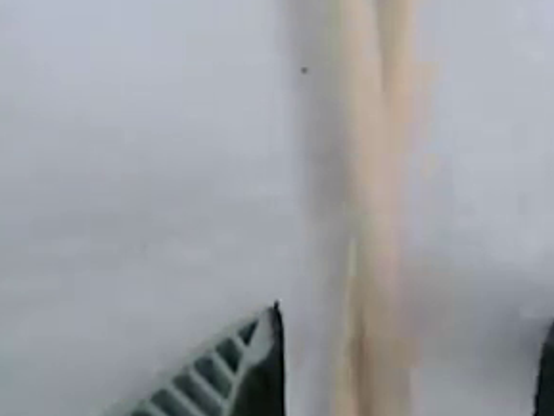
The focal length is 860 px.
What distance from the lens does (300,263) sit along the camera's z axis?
0.128m

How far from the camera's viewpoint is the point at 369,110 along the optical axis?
0.391 feet

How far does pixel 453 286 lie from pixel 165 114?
1.92 inches

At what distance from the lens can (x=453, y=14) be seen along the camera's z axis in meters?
0.114

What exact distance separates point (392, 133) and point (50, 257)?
0.056 meters

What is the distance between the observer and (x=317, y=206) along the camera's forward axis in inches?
4.93

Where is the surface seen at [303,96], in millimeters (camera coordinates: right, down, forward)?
(4, -16, 121)

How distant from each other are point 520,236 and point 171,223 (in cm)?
5.1

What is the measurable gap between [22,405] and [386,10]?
86 millimetres

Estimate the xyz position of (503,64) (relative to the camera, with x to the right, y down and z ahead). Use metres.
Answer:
(0.030, -0.019, 0.114)

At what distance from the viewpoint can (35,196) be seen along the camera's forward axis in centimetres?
13.3

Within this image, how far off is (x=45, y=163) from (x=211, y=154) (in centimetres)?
2.5

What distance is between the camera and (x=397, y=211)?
0.124 m

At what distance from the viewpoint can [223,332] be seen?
121 millimetres

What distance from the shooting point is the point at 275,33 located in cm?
11.9

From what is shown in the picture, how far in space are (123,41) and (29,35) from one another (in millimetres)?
14

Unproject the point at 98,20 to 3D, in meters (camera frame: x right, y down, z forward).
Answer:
(-0.025, -0.026, 0.123)

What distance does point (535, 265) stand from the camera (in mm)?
123
